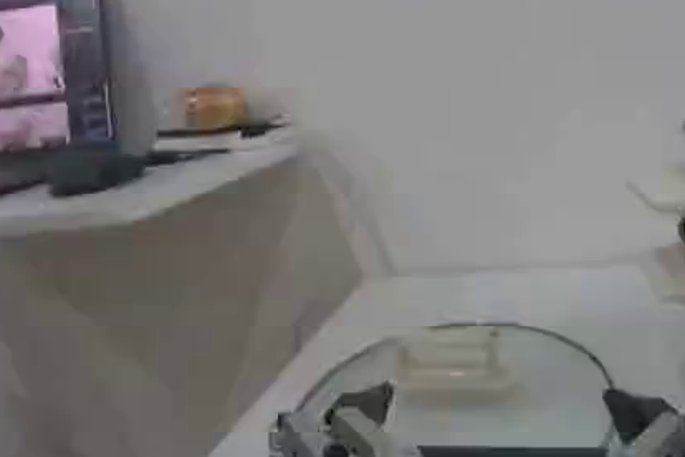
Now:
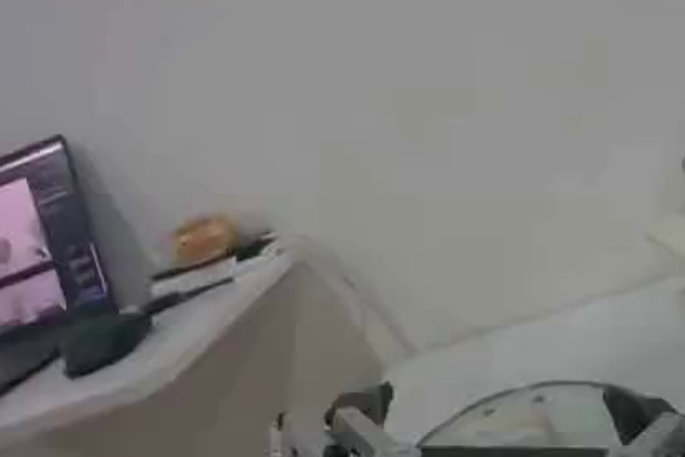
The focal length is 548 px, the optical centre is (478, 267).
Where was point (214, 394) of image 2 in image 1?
[193, 264]
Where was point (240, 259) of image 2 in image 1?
[245, 135]
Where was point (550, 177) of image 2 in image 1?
[565, 130]
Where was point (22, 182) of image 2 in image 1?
[51, 8]
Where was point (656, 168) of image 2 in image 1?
[671, 146]
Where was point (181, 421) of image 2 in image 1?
[157, 282]
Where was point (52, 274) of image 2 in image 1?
[62, 106]
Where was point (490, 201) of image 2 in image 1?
[501, 139]
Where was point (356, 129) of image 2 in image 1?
[387, 35]
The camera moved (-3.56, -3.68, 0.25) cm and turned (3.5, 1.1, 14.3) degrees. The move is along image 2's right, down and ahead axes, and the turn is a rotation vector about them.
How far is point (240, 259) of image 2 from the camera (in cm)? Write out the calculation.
Same point in image 1: (245, 135)
Lens distortion: small
With the camera's turn undone = (245, 135) rotated by (-3.5, -1.1, -14.3) degrees = (214, 231)
Disparity in y = 231 − 259 = -28 px
Pixels from centre = 231 − 267 = -36 px
Depth = (focal length × move down − pixels from centre × move ahead) ÷ disparity = (548 × (-3.68) − (-36) × 0.25) ÷ (-28) = (-2016.64 − (-9)) ÷ (-28) = -2007.64 ÷ (-28) = 71.7 cm
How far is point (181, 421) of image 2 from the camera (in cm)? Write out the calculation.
Same point in image 1: (157, 282)
Lens distortion: small
With the camera's turn undone = (157, 282) rotated by (-3.5, -1.1, -14.3) degrees = (158, 397)
Disparity in y = 397 − 421 = -24 px
Pixels from centre = 397 − 267 = 130 px
Depth = (focal length × move down − pixels from centre × move ahead) ÷ disparity = (548 × (-3.68) − 130 × 0.25) ÷ (-24) = (-2016.64 − 32.5) ÷ (-24) = -2049.14 ÷ (-24) = 85.4 cm
